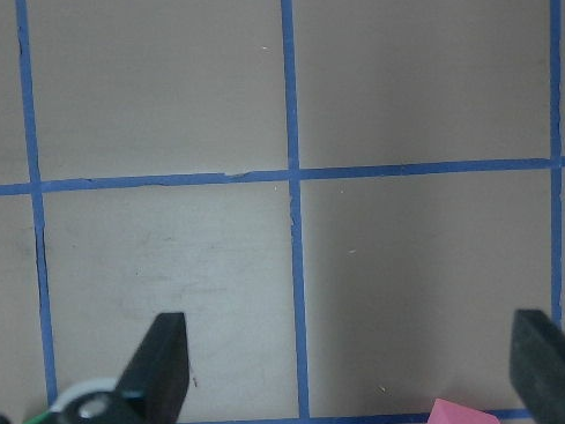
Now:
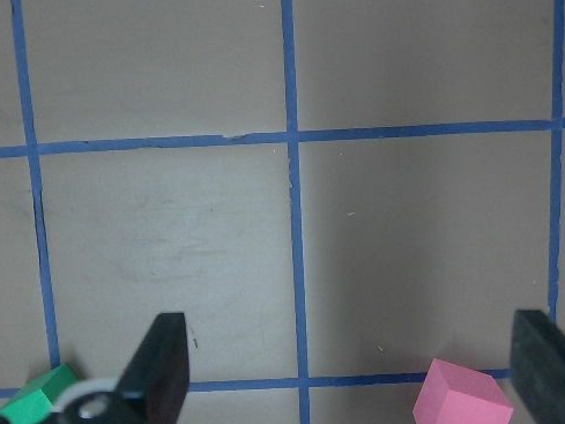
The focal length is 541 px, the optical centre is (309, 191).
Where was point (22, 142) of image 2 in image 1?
[26, 180]
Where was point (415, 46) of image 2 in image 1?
[414, 86]
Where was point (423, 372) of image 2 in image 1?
[426, 413]
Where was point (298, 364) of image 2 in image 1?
[299, 404]
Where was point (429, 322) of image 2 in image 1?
[431, 361]
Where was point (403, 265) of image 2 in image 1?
[405, 303]
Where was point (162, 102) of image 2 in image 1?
[165, 140]
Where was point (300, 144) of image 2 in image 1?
[302, 183]
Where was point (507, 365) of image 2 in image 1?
[511, 405]
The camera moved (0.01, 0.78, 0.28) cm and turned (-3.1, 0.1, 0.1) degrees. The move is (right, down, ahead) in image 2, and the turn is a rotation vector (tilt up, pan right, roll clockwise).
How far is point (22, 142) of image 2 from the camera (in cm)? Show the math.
In image 1: (26, 180)
Lens distortion: small
Corrected for the turn = (26, 180) rotated by (3.1, -0.1, -0.1) degrees = (24, 151)
Parallax in y = 151 - 142 = 9 px, too small to triangulate
Depth by eye ≈ 48.9 cm
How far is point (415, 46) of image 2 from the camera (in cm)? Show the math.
In image 1: (414, 86)
Lens distortion: small
Corrected for the turn = (414, 86) rotated by (3.1, -0.1, -0.1) degrees = (414, 55)
Parallax in y = 55 - 46 = 9 px, too small to triangulate
Depth by eye ≈ 47.6 cm
